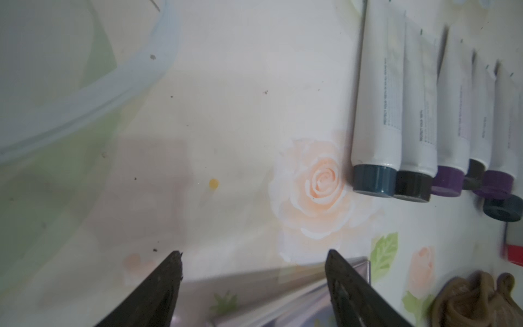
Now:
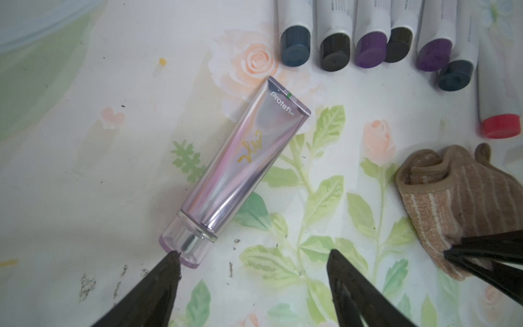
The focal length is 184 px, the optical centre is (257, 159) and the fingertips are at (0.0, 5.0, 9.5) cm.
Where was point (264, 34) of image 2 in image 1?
[335, 146]
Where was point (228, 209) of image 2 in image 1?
out of view
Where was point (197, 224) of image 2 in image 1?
out of view
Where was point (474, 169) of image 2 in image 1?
[504, 314]
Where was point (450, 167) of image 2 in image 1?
[485, 310]
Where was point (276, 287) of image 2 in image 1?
out of view
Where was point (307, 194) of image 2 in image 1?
out of view
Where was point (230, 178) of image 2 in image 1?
out of view
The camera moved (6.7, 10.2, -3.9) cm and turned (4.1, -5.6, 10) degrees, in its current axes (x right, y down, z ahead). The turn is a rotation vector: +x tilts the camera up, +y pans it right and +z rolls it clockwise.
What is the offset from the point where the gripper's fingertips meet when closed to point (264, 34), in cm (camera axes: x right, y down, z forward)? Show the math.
Same point in image 1: (335, 146)
Lens distortion: small
Without the rotation = (335, 146) rotated by (-4.1, 5.6, -10) degrees = (354, 143)
Disparity in y = 143 - 34 = 109 px
Pixels from centre = 143 - 159 = -16 px
Depth = (focal length * move down - pixels from centre * move ahead) / disparity = (184 * 10.2 - (-16) * (-3.9)) / 109 = (1876.8 - 62.4) / 109 = 1814.4 / 109 = 16.6 cm
Right of the camera ~ 0.6 cm
Down from the camera ~ -10.5 cm
From the fingertips = (right, down, depth) - fingertips = (0.6, -10.5, 16.6) - (0.0, 5.0, 9.5) = (0.6, -15.5, 7.1) cm
Between the fingers? no
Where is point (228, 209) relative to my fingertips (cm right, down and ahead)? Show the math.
Same point in image 1: out of view, so can't triangulate
Depth ~ 14.0 cm
Right of the camera ~ -2.2 cm
Down from the camera ~ 3.6 cm
From the fingertips = (right, down, depth) - fingertips = (-2.2, 3.6, 14.0) - (0.0, 5.0, 9.5) = (-2.2, -1.4, 4.5) cm
Between the fingers? no
